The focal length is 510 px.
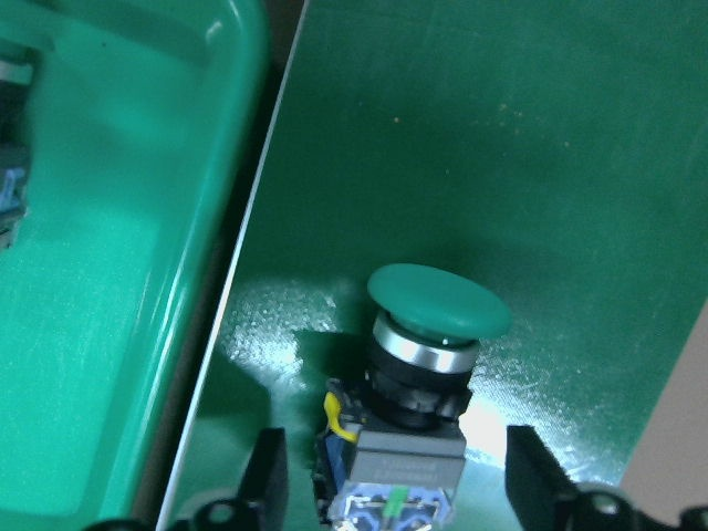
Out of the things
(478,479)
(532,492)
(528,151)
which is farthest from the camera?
(478,479)

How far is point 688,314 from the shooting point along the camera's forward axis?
17.0 centimetres

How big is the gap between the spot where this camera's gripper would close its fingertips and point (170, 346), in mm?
89

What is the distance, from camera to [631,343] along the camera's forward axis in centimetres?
17.0

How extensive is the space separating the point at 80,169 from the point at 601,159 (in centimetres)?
17.7

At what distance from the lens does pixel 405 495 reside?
0.136 m

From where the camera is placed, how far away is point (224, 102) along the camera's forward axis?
0.172 metres

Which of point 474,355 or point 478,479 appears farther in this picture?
point 478,479

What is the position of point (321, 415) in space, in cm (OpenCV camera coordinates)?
(-1.1, 4.6, 15.8)

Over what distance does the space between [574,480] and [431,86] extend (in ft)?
0.465

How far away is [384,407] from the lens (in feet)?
0.450

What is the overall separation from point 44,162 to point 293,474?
0.141 metres

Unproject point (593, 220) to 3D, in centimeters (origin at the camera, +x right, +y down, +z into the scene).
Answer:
(7.2, -1.4, 15.7)

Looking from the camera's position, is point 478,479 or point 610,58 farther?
point 478,479

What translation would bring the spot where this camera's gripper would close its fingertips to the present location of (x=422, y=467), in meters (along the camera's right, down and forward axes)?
(0.005, -0.005, -0.026)

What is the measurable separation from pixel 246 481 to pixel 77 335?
0.391 feet

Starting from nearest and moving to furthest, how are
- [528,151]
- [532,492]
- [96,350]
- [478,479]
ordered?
[532,492]
[528,151]
[478,479]
[96,350]

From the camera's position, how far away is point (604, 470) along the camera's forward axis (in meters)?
0.181

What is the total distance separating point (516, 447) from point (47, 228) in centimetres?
17.8

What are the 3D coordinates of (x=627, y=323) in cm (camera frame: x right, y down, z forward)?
(8.9, 1.9, 16.8)

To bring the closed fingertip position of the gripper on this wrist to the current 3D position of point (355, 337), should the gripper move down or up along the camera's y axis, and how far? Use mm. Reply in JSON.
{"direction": "up", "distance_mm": 36}

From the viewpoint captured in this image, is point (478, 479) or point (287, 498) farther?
point (478, 479)

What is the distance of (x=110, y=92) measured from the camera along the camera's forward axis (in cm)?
18.4

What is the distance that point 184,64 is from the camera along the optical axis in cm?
18.6

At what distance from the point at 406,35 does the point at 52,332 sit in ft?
0.562

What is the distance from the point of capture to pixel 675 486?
11.29 inches

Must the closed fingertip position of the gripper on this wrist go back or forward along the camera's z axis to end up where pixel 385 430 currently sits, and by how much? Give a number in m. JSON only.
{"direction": "back", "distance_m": 0.028}
